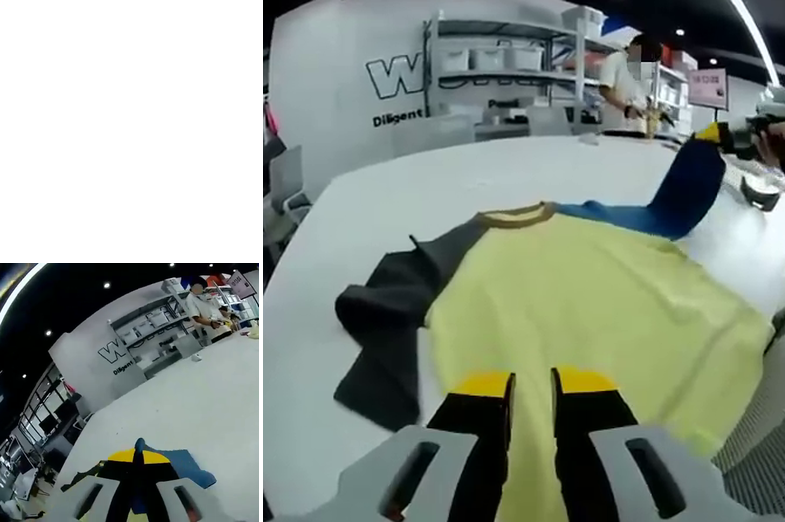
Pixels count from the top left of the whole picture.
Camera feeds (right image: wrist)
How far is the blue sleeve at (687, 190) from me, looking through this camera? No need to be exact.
35 cm or so.

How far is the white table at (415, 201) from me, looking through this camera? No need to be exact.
48 cm or so.

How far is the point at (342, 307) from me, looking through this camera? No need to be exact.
20 cm or so.

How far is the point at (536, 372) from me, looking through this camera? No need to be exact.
19 cm or so.

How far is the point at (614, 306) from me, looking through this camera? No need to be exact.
24 cm or so.

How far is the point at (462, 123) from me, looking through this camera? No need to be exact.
118 cm or so.

